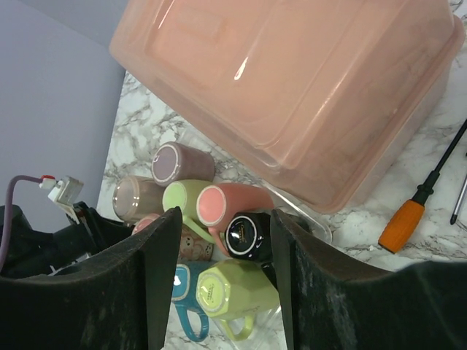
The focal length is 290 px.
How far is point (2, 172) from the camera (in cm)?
68.1
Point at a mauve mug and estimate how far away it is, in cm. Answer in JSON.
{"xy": [177, 162], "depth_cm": 48.9}
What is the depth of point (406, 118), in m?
0.260
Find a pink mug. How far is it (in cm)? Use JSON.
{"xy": [220, 200], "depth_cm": 39.2}
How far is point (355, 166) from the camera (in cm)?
27.2
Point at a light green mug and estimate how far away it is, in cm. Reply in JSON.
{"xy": [180, 193], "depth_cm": 44.5}
